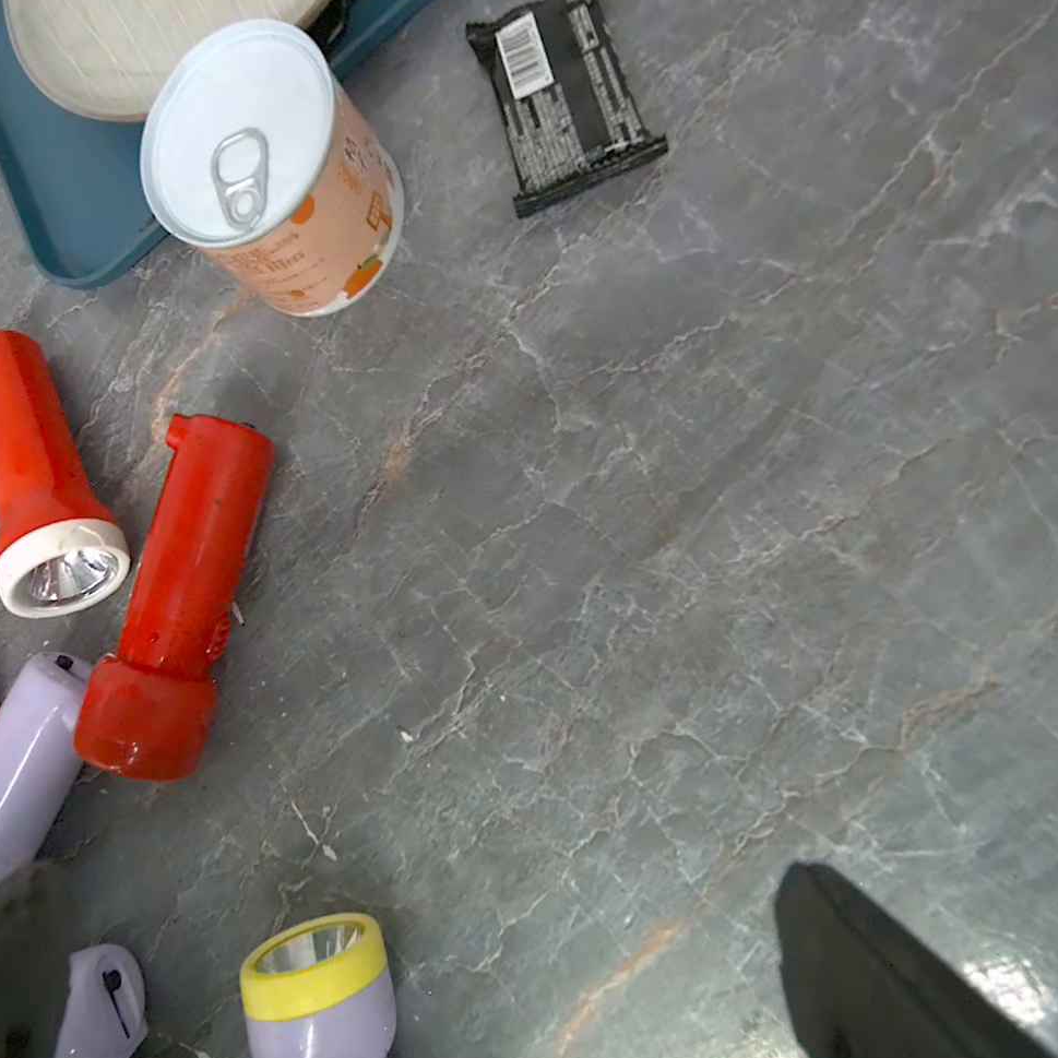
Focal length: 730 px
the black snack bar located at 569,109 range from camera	257 mm
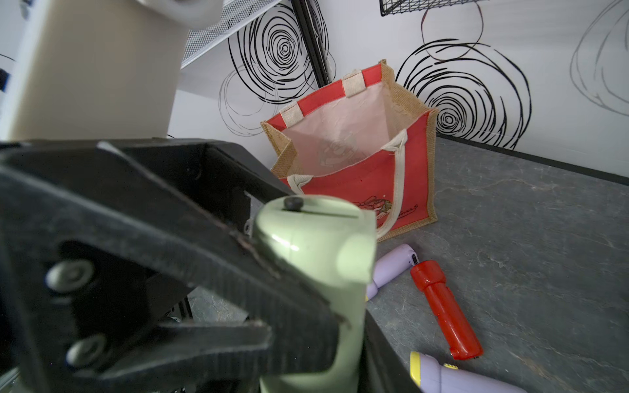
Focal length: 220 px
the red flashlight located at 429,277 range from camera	335 mm
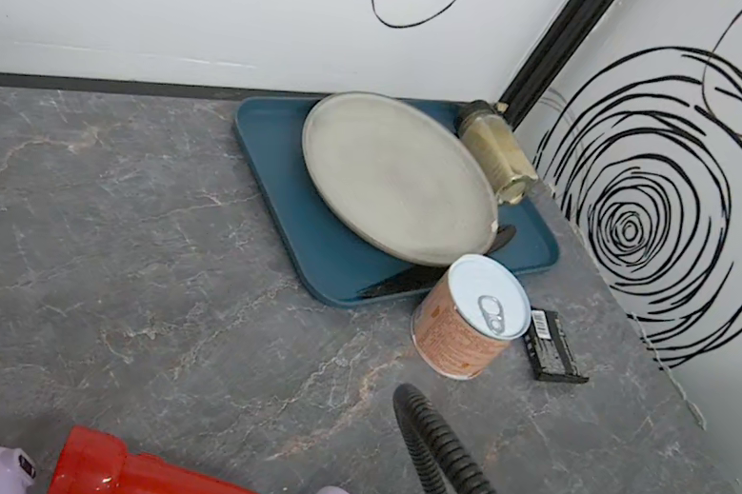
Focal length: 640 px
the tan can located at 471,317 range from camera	484 mm
